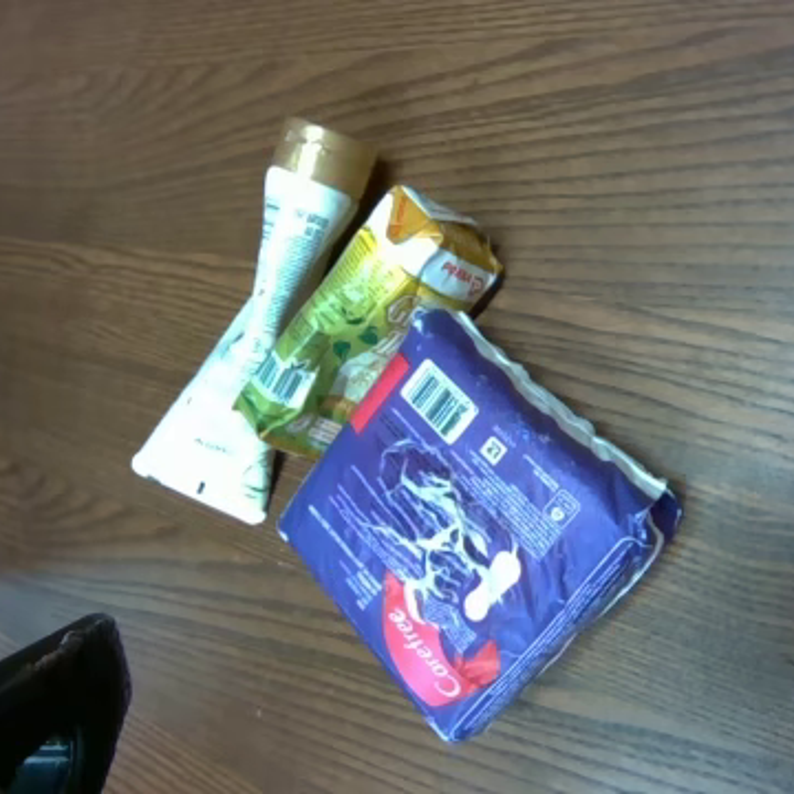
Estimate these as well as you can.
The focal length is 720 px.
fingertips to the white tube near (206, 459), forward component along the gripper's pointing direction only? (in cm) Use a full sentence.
Measured along the approach axis, the fingertips are short of the white tube near (206, 459) by 24.7cm.
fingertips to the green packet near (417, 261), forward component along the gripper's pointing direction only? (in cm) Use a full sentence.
Measured along the approach axis, the fingertips are short of the green packet near (417, 261) by 22.3cm.
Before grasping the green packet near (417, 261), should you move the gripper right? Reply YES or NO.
NO
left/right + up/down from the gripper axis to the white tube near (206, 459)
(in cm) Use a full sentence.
To center the white tube near (206, 459) on the tool axis, the gripper moves 13.6cm left and 11.2cm down.
